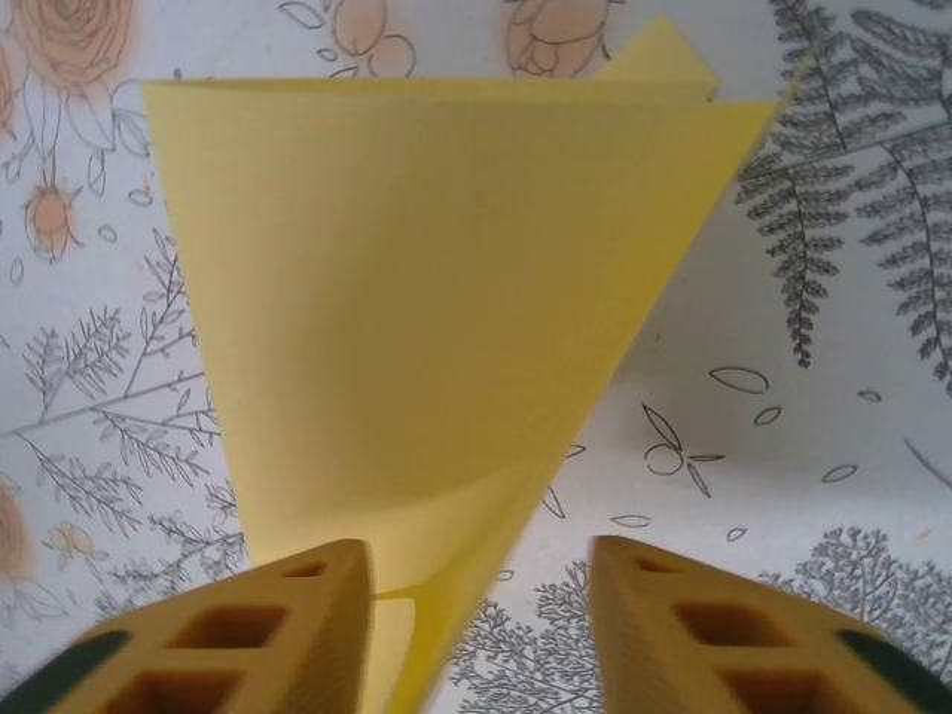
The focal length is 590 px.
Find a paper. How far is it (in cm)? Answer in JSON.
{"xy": [481, 244], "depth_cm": 10.8}
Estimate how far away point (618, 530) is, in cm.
11.9
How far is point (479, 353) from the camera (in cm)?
11.5
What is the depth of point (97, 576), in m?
0.187
